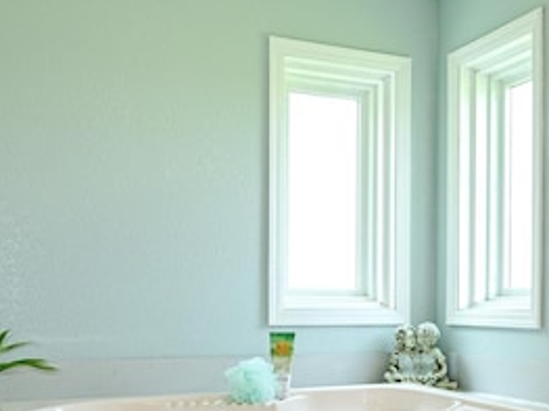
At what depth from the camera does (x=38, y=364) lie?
2.76 metres

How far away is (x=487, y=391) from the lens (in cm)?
294

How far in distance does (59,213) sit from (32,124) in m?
0.30

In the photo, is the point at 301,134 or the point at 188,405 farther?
the point at 301,134

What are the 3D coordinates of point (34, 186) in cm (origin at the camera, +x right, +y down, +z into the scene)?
(-78, -5, 295)

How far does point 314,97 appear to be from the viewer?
3.47 meters

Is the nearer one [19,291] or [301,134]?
[19,291]

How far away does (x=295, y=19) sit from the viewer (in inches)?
130

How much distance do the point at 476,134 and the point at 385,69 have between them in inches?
18.1

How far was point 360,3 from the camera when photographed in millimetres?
3398

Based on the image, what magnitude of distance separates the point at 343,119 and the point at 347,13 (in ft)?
1.36

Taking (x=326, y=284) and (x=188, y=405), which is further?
(x=326, y=284)

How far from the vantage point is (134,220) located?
9.99 feet

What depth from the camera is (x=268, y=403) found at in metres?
2.74

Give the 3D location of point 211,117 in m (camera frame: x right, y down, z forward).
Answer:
(-0.21, -0.31, 3.16)

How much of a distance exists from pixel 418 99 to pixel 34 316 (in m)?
1.67

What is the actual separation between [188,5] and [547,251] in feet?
5.05

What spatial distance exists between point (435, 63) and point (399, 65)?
164 millimetres

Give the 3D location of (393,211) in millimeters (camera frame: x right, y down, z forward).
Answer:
(475, 25, 3360)

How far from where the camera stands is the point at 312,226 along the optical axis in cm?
338

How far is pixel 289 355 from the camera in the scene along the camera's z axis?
2.89 metres
